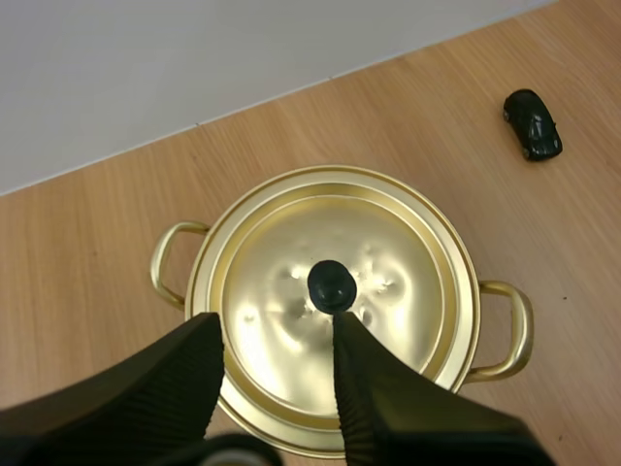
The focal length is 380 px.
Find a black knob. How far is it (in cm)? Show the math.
Position in the image: (333, 288)
Edges: (311, 296), (352, 276)
Apparent size = sqrt((352 - 311)**2 + (296 - 276)**2) = 46 px
Physical size ~ 2.4 cm
Depth = focal length * physical size / apparent size = 380 * 2.4 / 46 = 19.8 cm
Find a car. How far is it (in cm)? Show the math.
Position in the image: (527, 114)
Edges: (514, 92), (548, 157)
Apparent size = sqrt((548 - 514)**2 + (157 - 92)**2) = 73 px
Physical size ~ 6.5 cm
Depth = focal length * physical size / apparent size = 380 * 6.5 / 73 = 33.8 cm
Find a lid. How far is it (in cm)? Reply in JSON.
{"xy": [324, 242], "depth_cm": 23.3}
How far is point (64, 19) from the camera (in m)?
0.238
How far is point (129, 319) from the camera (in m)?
0.298
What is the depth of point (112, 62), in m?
0.275
